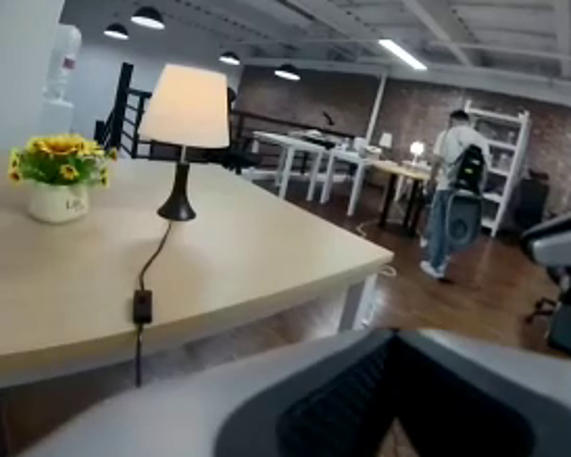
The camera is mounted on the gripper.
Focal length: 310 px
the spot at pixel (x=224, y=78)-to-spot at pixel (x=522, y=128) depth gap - 9 feet
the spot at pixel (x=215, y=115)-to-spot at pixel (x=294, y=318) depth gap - 3 feet
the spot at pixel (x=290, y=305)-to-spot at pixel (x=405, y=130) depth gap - 14 feet
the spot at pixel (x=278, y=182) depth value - 14 feet
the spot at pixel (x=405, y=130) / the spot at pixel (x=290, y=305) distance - 16 feet
